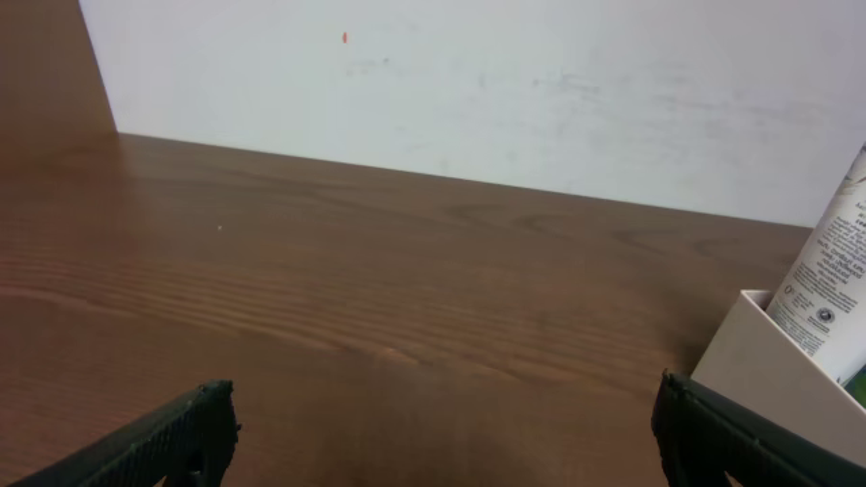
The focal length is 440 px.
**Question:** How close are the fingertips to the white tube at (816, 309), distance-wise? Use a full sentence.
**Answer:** The separation between the fingertips and the white tube at (816, 309) measures 251 millimetres.

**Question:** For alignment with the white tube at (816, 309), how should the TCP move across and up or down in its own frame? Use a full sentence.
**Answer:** Aligning the claw with the white tube at (816, 309) in gripper coordinates takes 208 millimetres right and 63 millimetres down.

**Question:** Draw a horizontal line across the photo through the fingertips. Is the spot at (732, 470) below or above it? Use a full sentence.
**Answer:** In the photo, the spot at (732, 470) is below the fingertips.

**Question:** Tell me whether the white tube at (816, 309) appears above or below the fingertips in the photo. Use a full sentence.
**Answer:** In the photo, the white tube at (816, 309) is above the fingertips.

